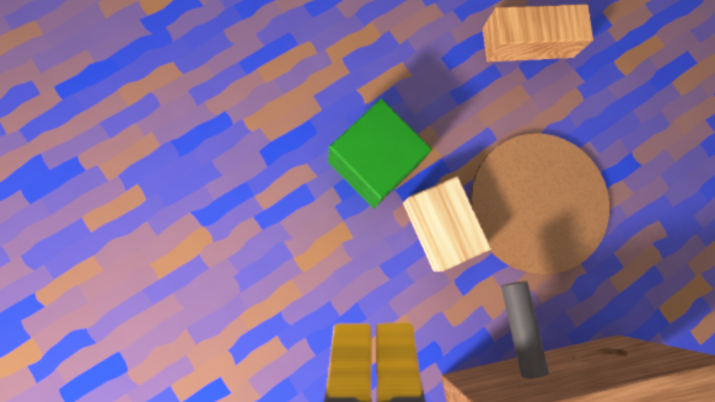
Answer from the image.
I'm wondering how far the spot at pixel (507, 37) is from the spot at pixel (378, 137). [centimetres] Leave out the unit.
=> 10.8
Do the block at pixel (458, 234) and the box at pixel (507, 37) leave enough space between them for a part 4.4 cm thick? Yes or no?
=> yes
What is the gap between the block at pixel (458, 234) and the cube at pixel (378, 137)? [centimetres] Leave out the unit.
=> 1.0
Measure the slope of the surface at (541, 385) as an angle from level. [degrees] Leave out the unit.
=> 90
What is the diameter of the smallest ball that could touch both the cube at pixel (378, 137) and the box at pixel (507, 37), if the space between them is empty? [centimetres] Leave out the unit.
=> 8.3
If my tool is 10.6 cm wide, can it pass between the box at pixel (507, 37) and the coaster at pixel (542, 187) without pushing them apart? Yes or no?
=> no
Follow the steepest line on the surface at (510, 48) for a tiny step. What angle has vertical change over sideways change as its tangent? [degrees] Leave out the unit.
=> 88
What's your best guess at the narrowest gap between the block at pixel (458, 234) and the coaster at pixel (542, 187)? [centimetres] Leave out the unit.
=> 0.5
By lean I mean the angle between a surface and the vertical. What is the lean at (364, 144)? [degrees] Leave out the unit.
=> 90
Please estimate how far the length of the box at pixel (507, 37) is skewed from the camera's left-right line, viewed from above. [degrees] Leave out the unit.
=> 5
